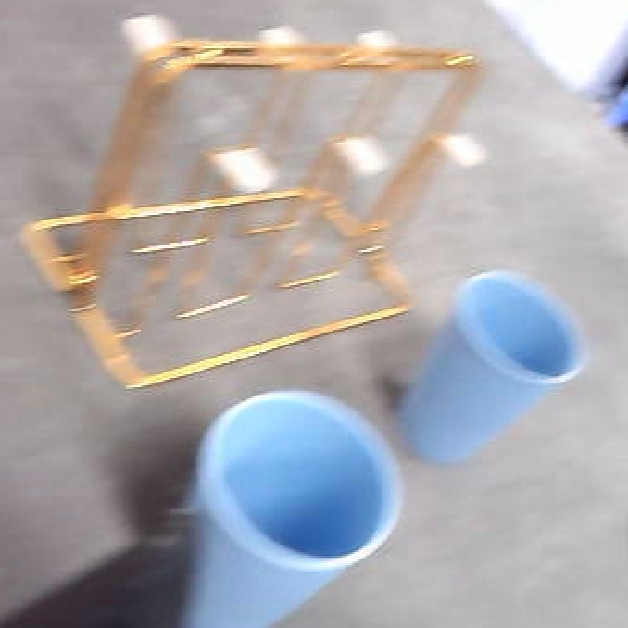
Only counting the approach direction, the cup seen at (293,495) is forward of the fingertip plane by 0.24 m.
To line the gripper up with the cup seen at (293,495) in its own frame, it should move 0.06 m to the left and 0.13 m down.
